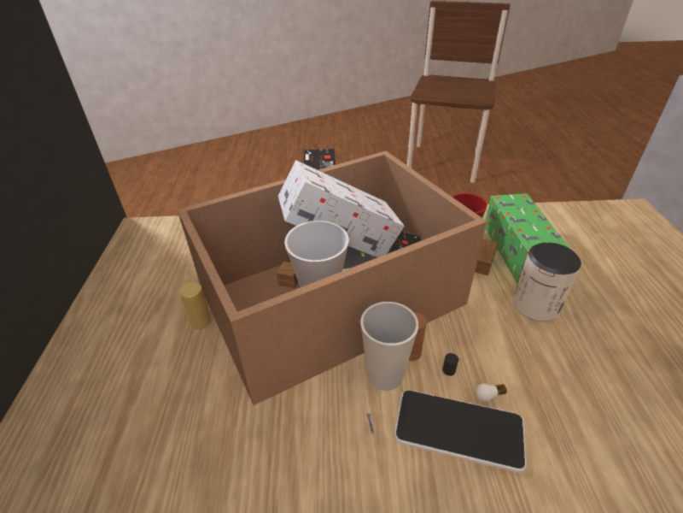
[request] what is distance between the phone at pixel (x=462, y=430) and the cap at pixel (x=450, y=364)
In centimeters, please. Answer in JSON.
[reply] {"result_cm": 8.9}
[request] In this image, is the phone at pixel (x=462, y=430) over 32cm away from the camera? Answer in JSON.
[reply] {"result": true}
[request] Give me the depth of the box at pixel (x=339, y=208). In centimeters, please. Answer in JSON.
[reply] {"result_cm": 63.0}
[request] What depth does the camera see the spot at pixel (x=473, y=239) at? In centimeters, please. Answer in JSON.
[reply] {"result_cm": 63.0}
